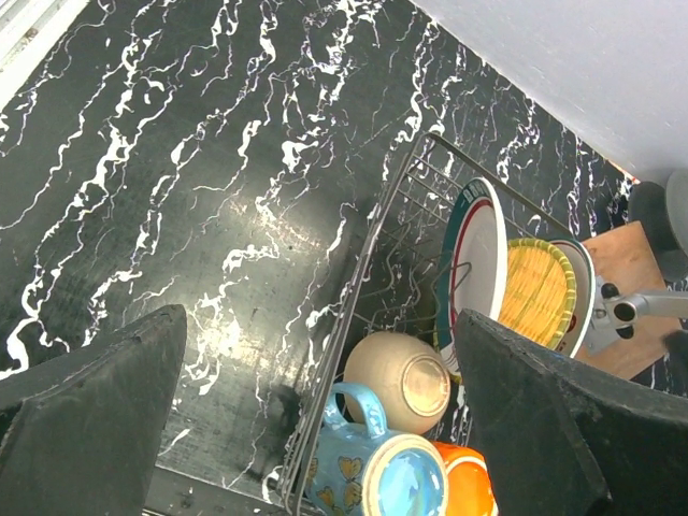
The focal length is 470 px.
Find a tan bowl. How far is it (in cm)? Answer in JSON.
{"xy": [396, 366], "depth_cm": 45.1}
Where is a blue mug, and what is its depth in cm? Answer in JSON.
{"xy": [376, 473], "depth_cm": 35.0}
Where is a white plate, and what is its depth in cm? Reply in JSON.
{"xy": [576, 253], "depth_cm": 46.0}
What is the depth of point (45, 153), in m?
0.42
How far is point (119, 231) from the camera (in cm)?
43.9
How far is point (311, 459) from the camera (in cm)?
39.4
